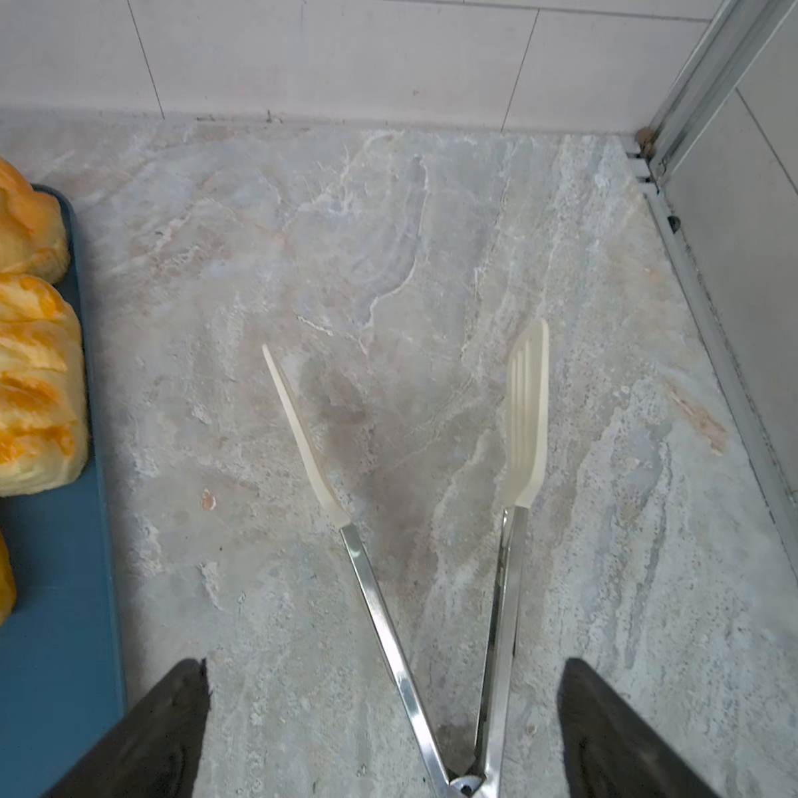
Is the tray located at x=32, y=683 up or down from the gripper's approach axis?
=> down
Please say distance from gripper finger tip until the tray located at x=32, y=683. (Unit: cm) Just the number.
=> 20.3
